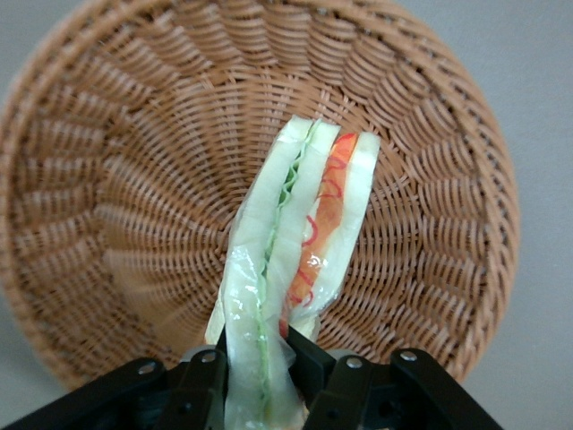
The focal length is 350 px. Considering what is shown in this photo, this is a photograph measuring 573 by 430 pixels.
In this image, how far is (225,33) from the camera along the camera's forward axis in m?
0.183

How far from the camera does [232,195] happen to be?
8.95 inches

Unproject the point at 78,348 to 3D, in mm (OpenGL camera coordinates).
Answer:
(-139, -85, -227)

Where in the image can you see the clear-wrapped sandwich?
(295,260)

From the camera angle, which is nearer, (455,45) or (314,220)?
(314,220)

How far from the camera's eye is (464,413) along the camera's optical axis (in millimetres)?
85

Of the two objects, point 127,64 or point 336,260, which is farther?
point 127,64

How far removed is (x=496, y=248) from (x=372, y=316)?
9.4 centimetres

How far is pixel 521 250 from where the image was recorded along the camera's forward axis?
0.768ft

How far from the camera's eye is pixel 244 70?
205 millimetres

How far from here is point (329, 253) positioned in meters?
0.164

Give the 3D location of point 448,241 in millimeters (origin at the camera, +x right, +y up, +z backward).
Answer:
(93, -13, -203)

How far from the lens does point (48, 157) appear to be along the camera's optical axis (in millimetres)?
201

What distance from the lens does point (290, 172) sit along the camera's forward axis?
0.514ft

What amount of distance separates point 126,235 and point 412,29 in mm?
209

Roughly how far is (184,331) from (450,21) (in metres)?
0.267

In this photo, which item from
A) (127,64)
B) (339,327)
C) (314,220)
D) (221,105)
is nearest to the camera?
(314,220)

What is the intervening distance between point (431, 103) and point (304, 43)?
72 millimetres

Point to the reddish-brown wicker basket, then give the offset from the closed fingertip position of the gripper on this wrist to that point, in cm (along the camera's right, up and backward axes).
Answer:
[135,179], offset (-8.9, 7.9, -6.4)
